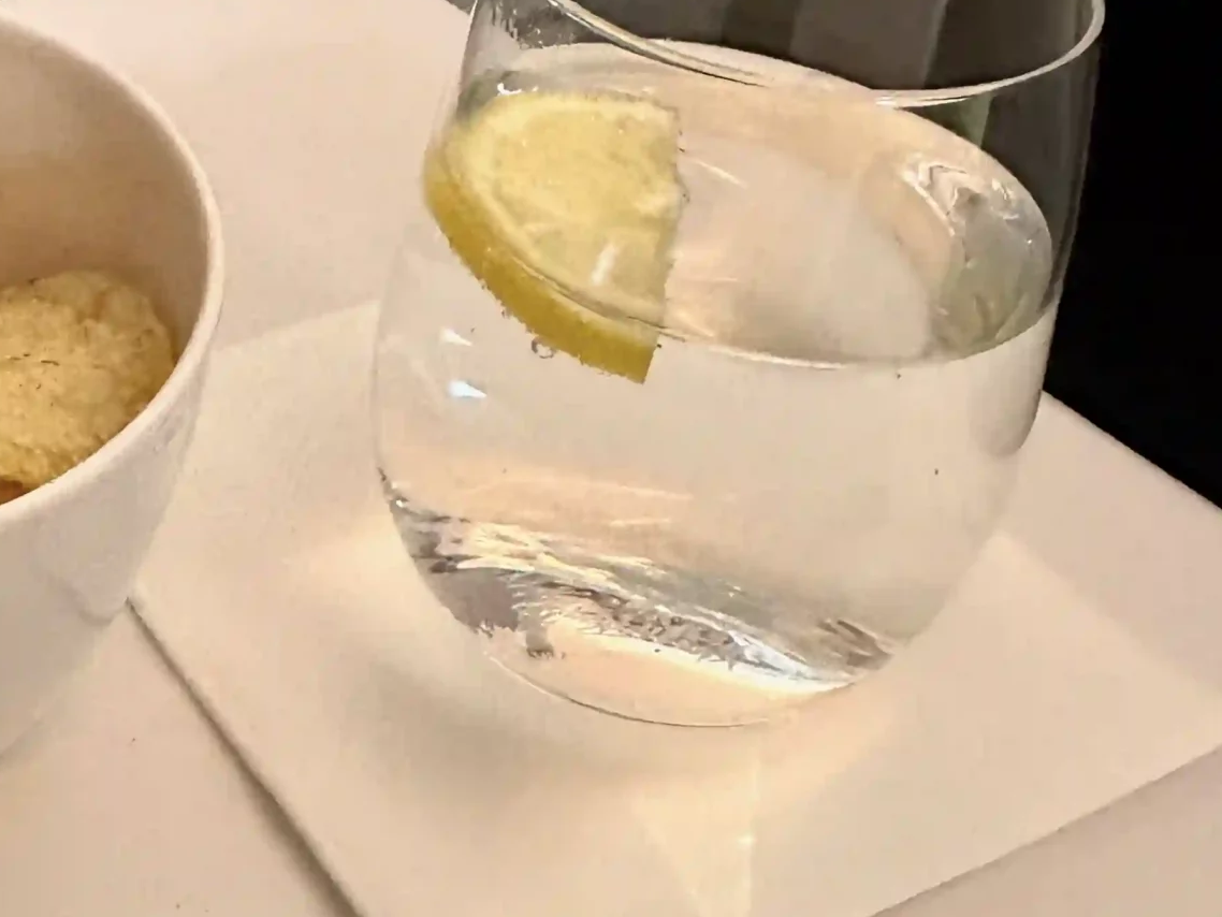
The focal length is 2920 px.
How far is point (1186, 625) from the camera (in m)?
0.379
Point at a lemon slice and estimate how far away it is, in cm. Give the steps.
Pixel: (567, 215)
Edge pixels: (498, 91), (646, 372)
Size in the image = √((646 − 498)² + (372 − 91)²) = 318 px
Physical size ≈ 3.7 cm
Distance from the camera = focal length × physical size / size in the image = 2920 × 3.7 / 318 = 34.0 cm
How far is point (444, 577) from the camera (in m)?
0.360
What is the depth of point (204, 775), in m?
0.346
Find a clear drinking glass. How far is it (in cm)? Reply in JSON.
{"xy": [731, 270], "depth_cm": 33.8}
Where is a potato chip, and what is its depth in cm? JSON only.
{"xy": [11, 377], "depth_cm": 33.4}
